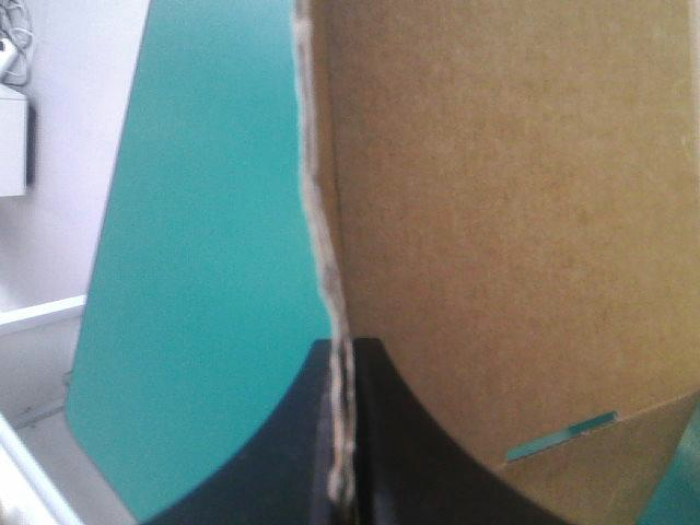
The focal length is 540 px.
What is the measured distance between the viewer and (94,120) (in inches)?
20.06

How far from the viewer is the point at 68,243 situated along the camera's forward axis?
0.579 metres

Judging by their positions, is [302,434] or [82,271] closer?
[302,434]

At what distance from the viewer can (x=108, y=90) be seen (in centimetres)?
48.8

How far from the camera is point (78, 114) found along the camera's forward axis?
0.523 meters

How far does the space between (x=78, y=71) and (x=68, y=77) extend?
0.020 meters

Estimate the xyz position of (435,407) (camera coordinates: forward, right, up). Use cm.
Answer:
(16.6, 2.8, -5.3)

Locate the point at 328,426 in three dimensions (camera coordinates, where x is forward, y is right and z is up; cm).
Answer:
(8.2, -0.3, -2.9)

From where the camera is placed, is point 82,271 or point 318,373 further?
point 82,271

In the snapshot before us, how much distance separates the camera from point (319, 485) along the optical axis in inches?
2.61

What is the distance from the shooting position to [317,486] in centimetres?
6.6

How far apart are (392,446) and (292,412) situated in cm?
1.8

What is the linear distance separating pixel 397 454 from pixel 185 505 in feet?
0.092

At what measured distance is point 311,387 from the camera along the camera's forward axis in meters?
0.093

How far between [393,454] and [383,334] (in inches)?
3.26

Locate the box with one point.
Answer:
(503, 219)

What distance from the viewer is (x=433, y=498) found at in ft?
0.207
